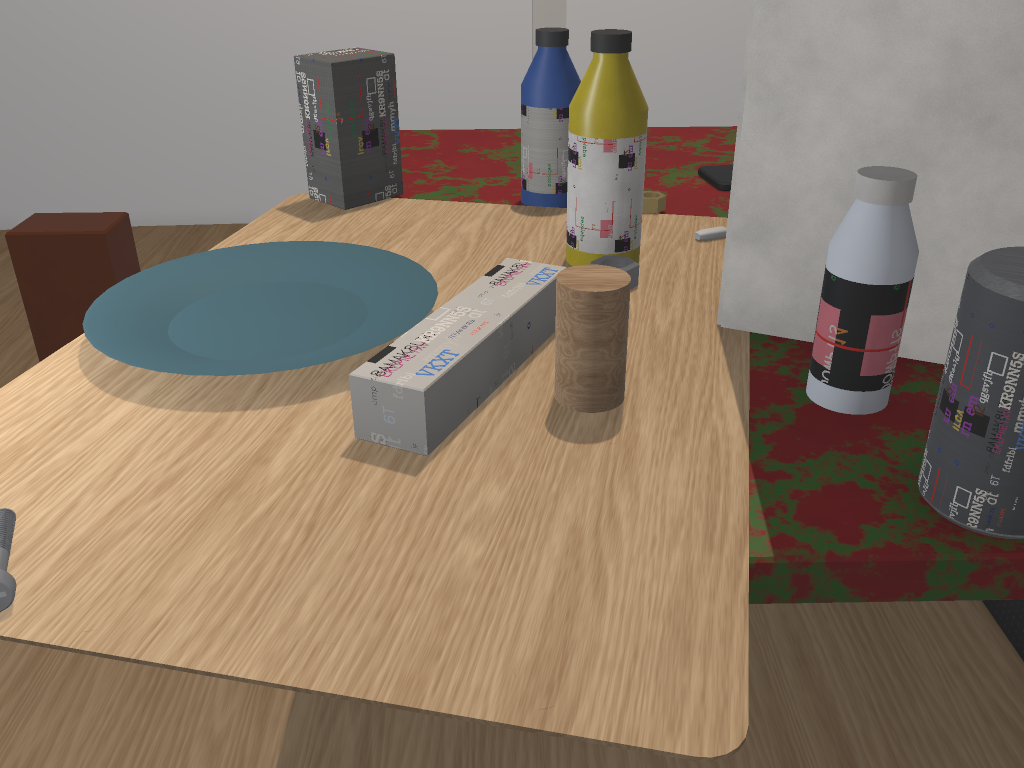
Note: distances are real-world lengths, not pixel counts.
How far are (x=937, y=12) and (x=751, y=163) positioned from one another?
0.129 meters

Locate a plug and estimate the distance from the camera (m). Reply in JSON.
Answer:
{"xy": [711, 233], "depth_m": 0.792}

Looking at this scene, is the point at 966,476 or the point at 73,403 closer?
the point at 966,476

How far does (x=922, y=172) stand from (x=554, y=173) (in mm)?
390

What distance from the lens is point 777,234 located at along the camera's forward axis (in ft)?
1.947

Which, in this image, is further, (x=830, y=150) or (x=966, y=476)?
(x=830, y=150)

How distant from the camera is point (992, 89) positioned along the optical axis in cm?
50.9

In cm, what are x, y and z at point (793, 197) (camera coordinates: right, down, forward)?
(17.6, -11.6, 57.9)

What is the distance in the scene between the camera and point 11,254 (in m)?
1.732

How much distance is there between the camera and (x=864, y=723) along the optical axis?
3.964 feet

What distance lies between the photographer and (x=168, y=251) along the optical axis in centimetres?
283.7

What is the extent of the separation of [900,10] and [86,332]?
20.53 inches

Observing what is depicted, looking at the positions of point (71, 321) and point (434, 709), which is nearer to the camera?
point (434, 709)

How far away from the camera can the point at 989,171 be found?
0.527m

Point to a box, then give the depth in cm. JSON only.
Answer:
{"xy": [350, 126], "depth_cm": 85.3}

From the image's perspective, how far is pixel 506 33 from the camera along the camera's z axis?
284.7 cm

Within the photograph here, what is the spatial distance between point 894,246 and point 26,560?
45.3 cm

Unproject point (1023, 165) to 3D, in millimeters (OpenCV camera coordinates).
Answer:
(286, -122, 518)

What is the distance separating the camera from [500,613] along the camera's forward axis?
385mm
